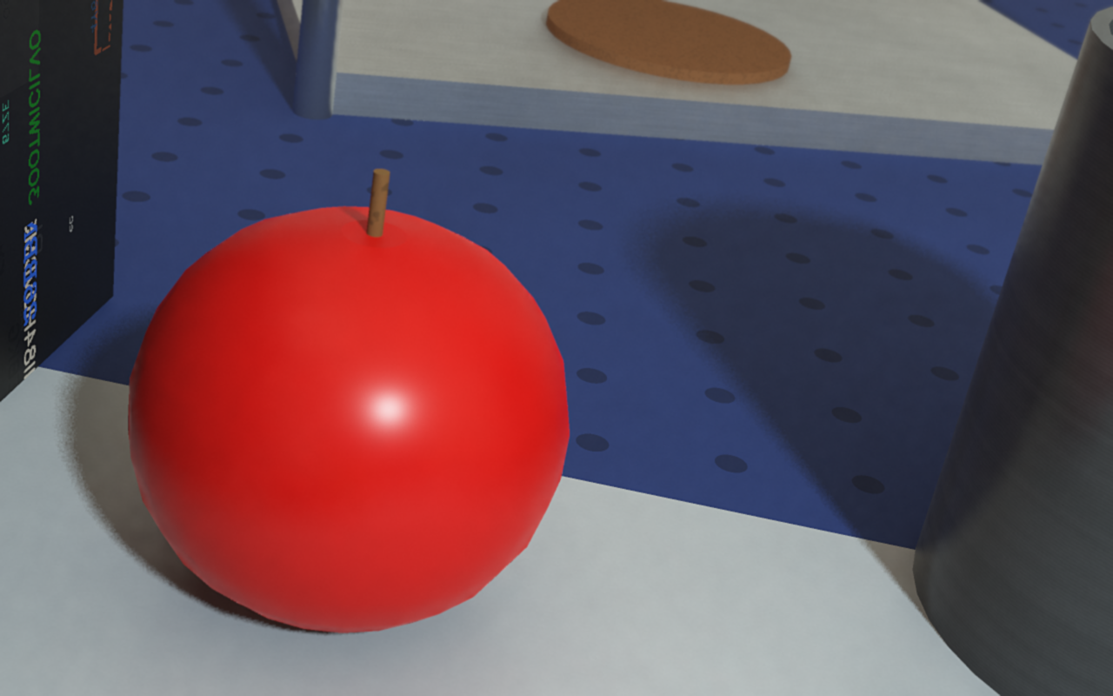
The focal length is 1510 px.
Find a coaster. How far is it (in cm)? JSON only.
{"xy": [669, 40], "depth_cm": 54.1}
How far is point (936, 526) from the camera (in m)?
0.281
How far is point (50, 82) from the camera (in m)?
0.282
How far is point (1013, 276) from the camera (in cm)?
26.3
